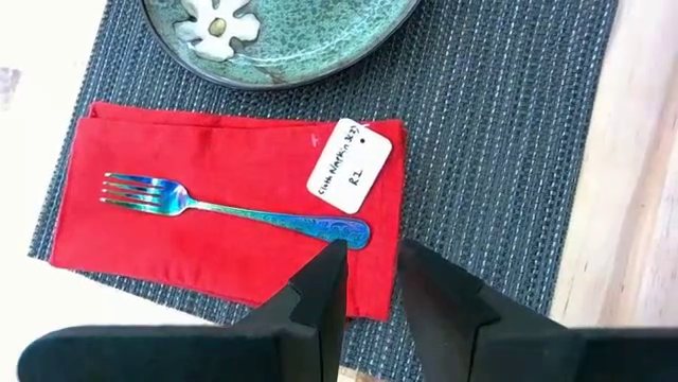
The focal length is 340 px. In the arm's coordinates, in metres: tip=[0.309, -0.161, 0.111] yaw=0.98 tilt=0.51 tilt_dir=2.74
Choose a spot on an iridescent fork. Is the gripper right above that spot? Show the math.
Iridescent fork: at (228, 207)
Going straight down, the gripper lands at: (376, 252)
Gap right in the picture: about -0.094 m
Gap up in the picture: about 0.029 m
Picture right, in the arm's axes = (cos(yaw), sin(yaw)) = (cos(0.98), sin(0.98)) = (0.557, 0.830)
Picture up, in the arm's axes = (-sin(yaw), cos(yaw)) = (-0.830, 0.557)
Move = gap right * picture right + gap up * picture up = -0.094 * (0.557, 0.830) + 0.029 * (-0.830, 0.557) = (-0.076, -0.062) m
Goal = tip + move = (0.309, -0.161) + (-0.076, -0.062) = (0.233, -0.223) m
Distance to move = sqrt((-0.076)^2 + (-0.062)^2) = 0.098 m
Lined up (within 0.02 m)? 0.098 >= 0.02, so no
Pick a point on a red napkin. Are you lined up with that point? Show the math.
Red napkin: at (212, 223)
Going straight down, the gripper lands at: (376, 252)
Gap right in the picture: about -0.106 m
Gap up in the picture: about 0.018 m
Picture right, in the arm's axes = (cos(yaw), sin(yaw)) = (cos(0.98), sin(0.98)) = (0.557, 0.830)
Picture up, in the arm's axes = (-sin(yaw), cos(yaw)) = (-0.830, 0.557)
Move = gap right * picture right + gap up * picture up = -0.106 * (0.557, 0.830) + 0.018 * (-0.830, 0.557) = (-0.074, -0.078) m
Goal = tip + move = (0.309, -0.161) + (-0.074, -0.078) = (0.235, -0.239) m
Distance to move = sqrt((-0.074)^2 + (-0.078)^2) = 0.108 m
Lined up (within 0.02 m)? 0.108 >= 0.02, so no
